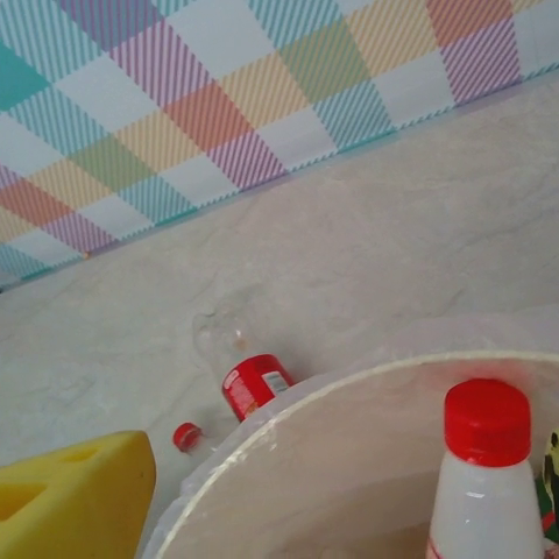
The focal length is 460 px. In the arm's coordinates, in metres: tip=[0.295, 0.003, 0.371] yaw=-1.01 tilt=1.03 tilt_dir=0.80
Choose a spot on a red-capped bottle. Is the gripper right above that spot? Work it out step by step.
Red-capped bottle: at (486, 467)
Where the gripper would land: (442, 492)
Gap right in the picture ≈ 0.018 m
Gap up in the picture ≈ 0.006 m
Picture right, in the arm's axes = (cos(yaw), sin(yaw)) = (cos(-1.01), sin(-1.01)) = (0.532, -0.847)
Picture up, in the arm's axes = (-sin(yaw), cos(yaw)) = (0.847, 0.532)
Move = gap right × picture right + gap up × picture up = 0.018 × (0.532, -0.847) + 0.006 × (0.847, 0.532) = (0.015, -0.012) m
New position = tip + move = (0.295, 0.003) + (0.015, -0.012) = (0.310, -0.009) m
Length of the move = √(0.015² + (-0.012)²) = 0.019 m
Lined up (within 0.02 m)? 0.019 < 0.02, so yes
